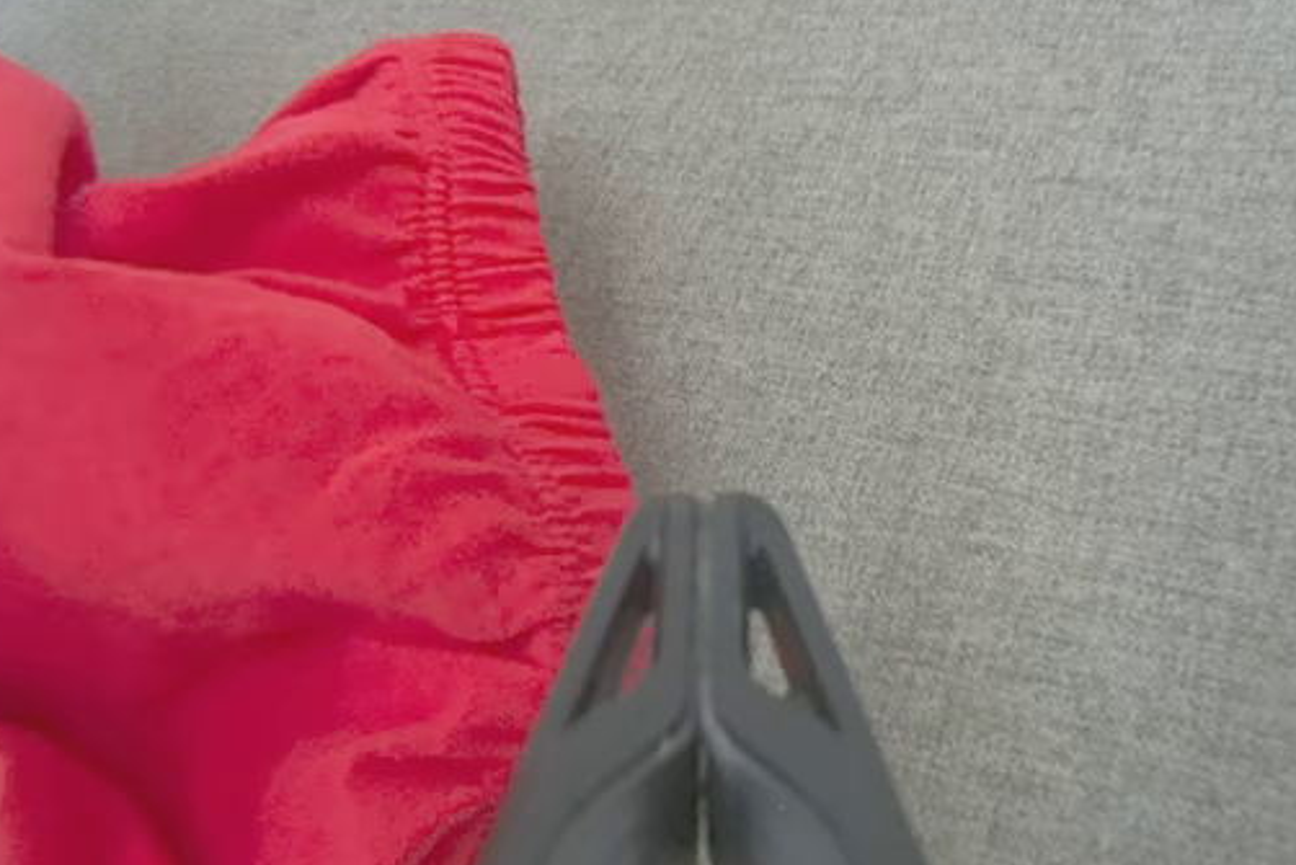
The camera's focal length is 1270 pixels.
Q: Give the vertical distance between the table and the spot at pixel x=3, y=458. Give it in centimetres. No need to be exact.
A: 5 centimetres
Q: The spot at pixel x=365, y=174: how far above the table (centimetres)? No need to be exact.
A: 4 centimetres
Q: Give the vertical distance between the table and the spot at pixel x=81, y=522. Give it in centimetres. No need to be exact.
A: 5 centimetres
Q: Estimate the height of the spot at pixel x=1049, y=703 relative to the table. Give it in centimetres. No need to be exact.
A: 0 centimetres
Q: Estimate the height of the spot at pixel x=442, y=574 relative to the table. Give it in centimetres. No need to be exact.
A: 4 centimetres
